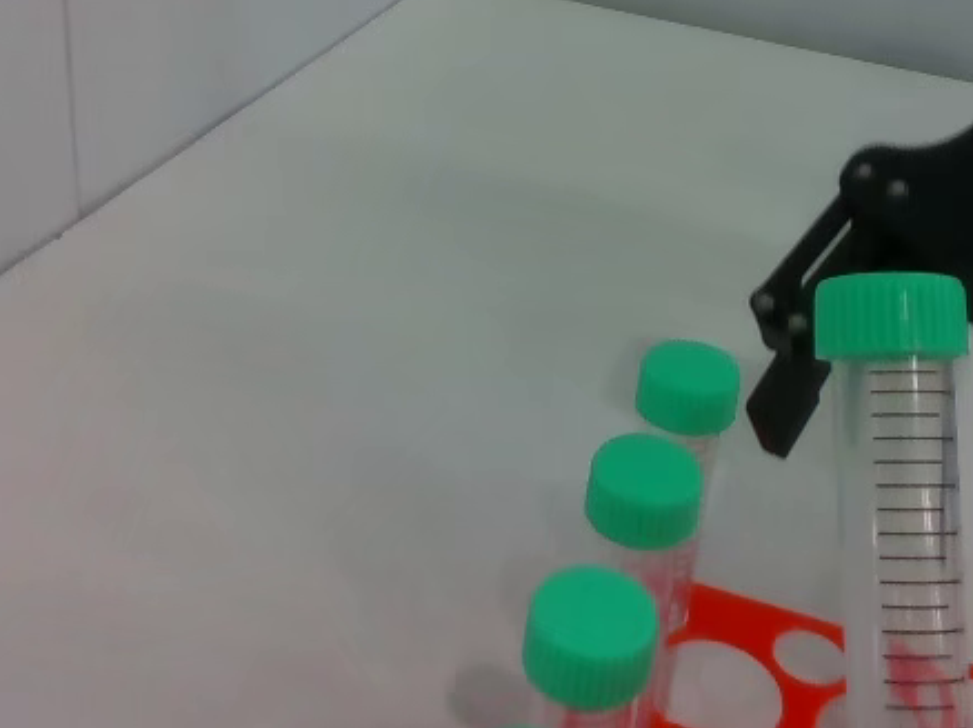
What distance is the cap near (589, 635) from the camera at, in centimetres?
21.0 centimetres
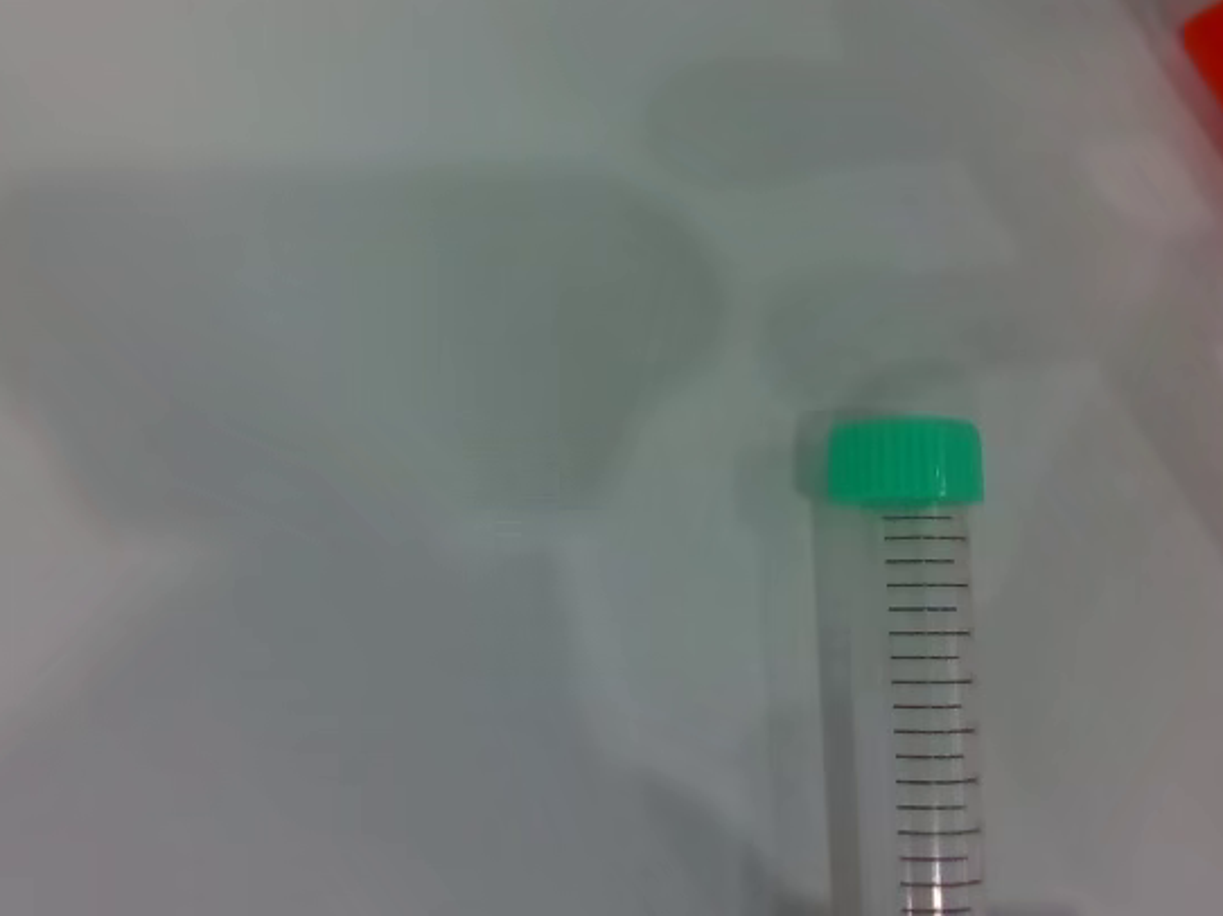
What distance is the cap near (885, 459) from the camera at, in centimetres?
20.1 centimetres
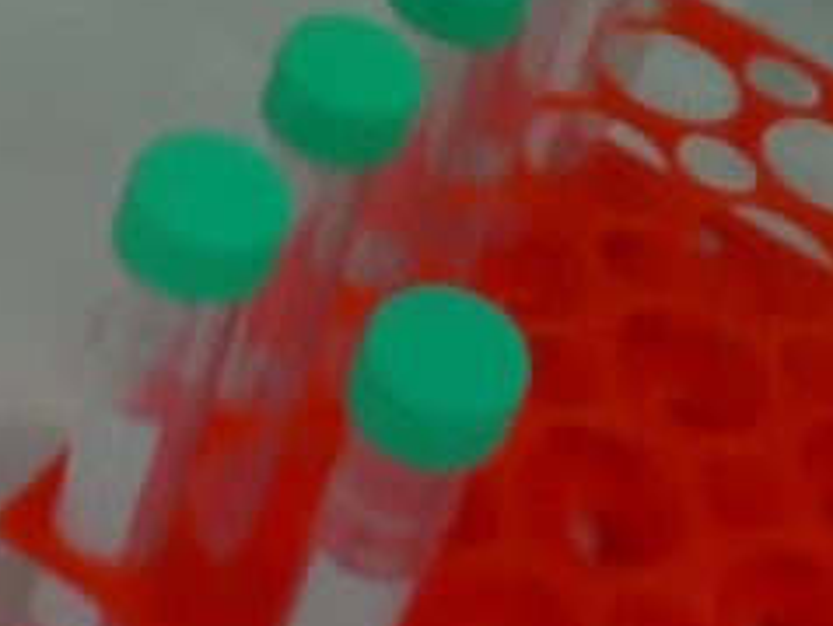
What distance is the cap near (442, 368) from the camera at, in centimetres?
25.5 centimetres
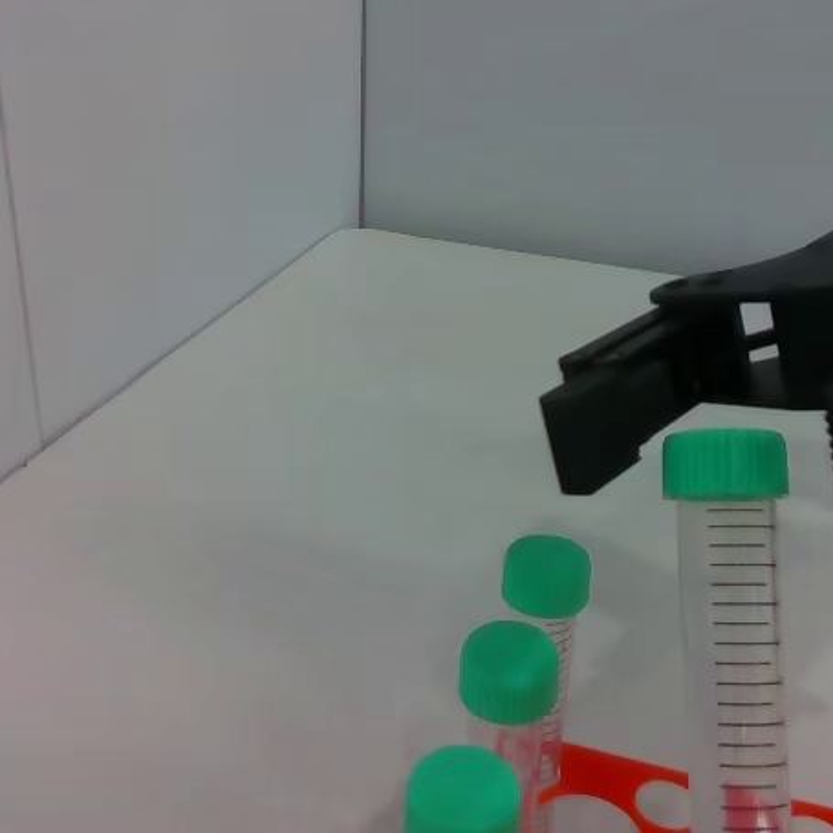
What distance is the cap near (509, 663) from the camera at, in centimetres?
23.1 centimetres
